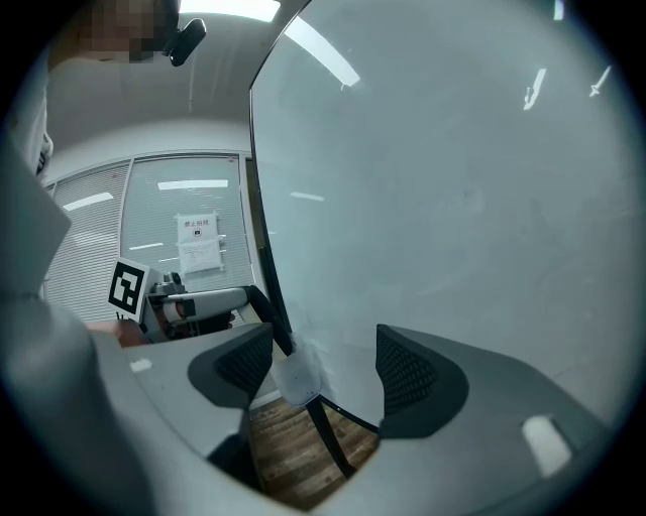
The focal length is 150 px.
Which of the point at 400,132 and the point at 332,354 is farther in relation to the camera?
the point at 332,354

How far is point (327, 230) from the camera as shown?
162mm

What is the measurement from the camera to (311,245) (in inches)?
7.34

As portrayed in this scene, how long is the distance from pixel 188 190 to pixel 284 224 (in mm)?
1457

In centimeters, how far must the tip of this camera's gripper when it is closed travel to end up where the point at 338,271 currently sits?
6.8

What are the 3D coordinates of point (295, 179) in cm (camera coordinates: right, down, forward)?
(-3.8, -10.2, 19.2)

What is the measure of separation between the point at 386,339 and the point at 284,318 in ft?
0.789

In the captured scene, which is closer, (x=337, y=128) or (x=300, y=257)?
(x=337, y=128)

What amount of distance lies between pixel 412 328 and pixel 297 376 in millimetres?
175

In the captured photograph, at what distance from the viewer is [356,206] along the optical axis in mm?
131

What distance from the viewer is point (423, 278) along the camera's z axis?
9.8 cm

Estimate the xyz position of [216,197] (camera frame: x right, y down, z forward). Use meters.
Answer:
(-0.958, -0.524, 1.155)

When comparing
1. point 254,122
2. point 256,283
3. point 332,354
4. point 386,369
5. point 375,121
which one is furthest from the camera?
point 256,283

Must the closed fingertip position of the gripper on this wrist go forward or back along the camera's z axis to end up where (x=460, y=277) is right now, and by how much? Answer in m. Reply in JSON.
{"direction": "back", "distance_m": 0.028}

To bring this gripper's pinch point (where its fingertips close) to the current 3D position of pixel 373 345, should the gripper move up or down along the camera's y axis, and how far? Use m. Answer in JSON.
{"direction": "down", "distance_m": 0.038}

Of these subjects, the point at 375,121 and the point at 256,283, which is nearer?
the point at 375,121

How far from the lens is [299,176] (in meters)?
0.186

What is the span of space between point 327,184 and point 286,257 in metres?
0.133

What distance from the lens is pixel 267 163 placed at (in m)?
0.250

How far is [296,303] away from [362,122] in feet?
0.818

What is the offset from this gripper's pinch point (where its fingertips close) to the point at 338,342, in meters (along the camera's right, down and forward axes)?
(0.026, 0.056, 0.069)

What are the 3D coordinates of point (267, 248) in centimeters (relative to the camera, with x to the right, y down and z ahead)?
(-10.7, -1.3, 28.3)

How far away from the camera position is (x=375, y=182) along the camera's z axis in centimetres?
11.3

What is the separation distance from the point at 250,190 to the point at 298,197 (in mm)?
1452

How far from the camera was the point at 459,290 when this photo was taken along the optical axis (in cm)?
7.9

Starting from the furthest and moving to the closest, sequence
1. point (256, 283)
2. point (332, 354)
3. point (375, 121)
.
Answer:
point (256, 283) > point (332, 354) > point (375, 121)

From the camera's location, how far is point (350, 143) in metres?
0.122
